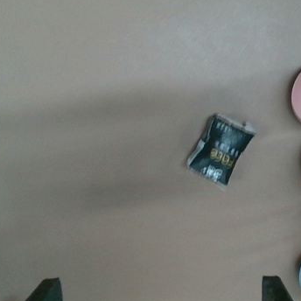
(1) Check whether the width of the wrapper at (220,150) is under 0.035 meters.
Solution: no
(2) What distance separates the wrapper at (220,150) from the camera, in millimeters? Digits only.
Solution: 397
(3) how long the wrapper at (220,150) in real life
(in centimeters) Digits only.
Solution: 7
